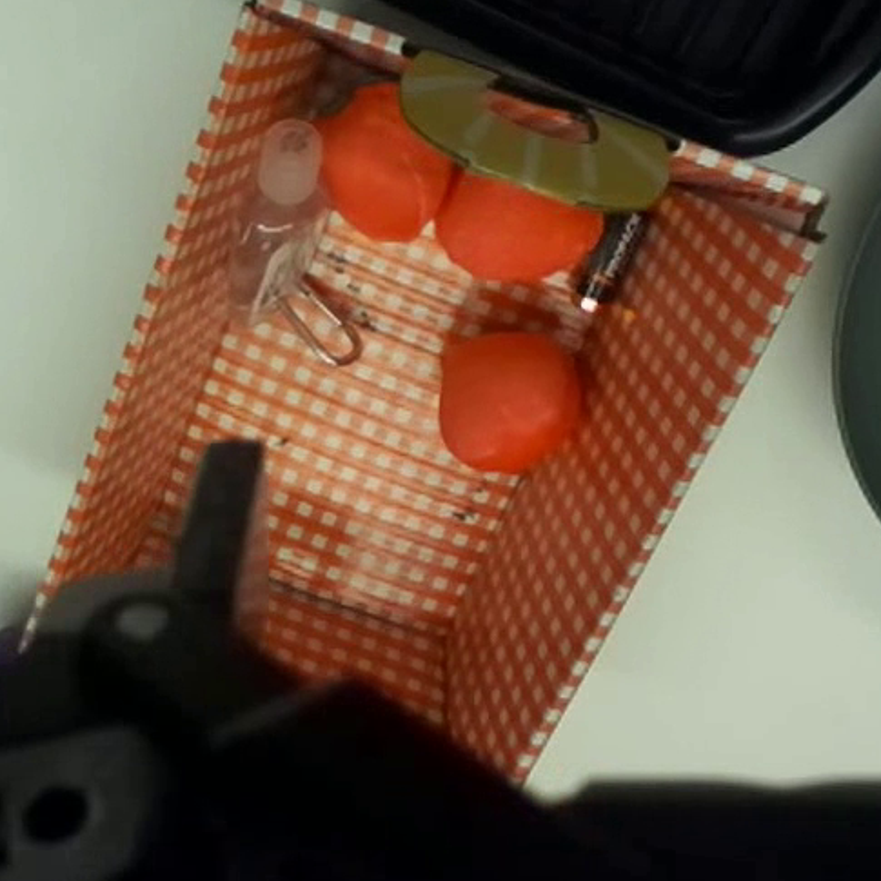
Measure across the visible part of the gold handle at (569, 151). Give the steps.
Physical size: about 7.7 cm
Edge pixels: (402, 92), (665, 186)
Apparent size = sqrt((665 - 402)^2 + (186 - 92)^2) = 279 px
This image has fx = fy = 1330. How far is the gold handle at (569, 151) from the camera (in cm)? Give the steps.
Depth = focal length * physical size / apparent size = 1330 * 7.7 / 279 = 36.7 cm
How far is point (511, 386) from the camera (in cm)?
46.4
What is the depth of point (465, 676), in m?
0.524
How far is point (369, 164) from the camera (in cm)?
43.7
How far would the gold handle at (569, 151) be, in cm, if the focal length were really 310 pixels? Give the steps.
Depth = focal length * physical size / apparent size = 310 * 7.7 / 279 = 8.6 cm
